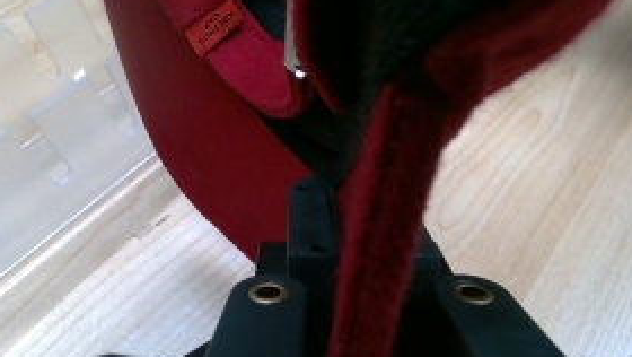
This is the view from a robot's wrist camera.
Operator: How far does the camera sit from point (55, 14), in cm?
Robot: 24.3 cm.
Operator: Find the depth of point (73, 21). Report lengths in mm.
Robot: 253 mm.
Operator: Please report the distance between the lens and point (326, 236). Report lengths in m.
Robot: 0.087 m.
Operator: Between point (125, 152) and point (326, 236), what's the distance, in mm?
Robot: 184 mm.
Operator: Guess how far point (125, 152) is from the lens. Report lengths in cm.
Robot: 24.1 cm.
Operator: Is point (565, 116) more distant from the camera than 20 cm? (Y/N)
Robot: Y.
